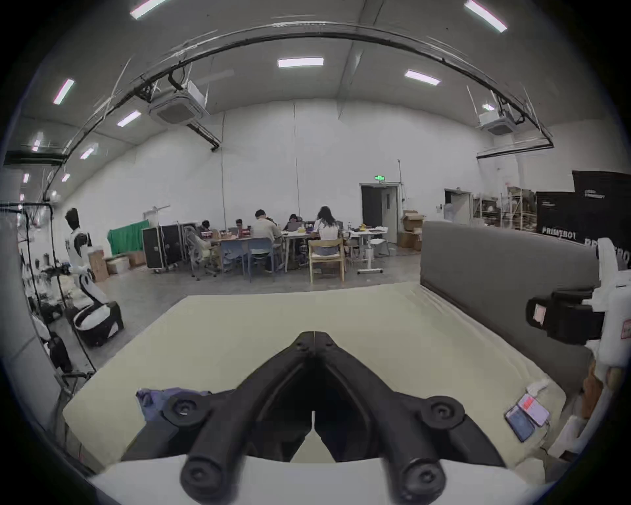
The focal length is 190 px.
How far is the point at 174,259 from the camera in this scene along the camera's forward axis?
4.431 metres

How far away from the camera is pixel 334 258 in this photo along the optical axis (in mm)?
2995

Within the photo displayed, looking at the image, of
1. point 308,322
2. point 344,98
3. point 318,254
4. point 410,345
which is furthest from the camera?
point 344,98

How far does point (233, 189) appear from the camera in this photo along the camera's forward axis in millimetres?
5586

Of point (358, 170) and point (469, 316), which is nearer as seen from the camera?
point (469, 316)

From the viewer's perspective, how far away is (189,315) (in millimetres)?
1044

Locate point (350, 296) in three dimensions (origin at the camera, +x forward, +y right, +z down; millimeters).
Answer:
(1293, 250, 308)

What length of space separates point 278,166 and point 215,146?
236.2 cm

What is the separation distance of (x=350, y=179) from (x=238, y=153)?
386.3 cm

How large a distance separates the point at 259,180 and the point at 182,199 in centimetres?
304.1

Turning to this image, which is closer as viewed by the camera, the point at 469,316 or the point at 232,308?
the point at 469,316

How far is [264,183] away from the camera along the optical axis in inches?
221.53

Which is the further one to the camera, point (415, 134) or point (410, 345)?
point (415, 134)

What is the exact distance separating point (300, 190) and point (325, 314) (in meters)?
5.284

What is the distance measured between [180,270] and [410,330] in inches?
217.27

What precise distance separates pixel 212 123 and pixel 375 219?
281.86 inches

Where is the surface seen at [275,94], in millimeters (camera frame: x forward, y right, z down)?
(4644, -1336, -5305)

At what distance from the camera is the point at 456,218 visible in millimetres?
6798

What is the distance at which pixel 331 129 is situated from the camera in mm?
5406

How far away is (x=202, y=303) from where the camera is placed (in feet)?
4.069

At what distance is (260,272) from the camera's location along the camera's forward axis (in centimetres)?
386.3

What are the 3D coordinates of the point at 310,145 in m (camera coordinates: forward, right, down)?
(5.483, -0.164, -3.559)

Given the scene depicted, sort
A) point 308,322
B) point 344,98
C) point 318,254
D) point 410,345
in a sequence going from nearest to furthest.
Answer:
point 410,345
point 308,322
point 318,254
point 344,98
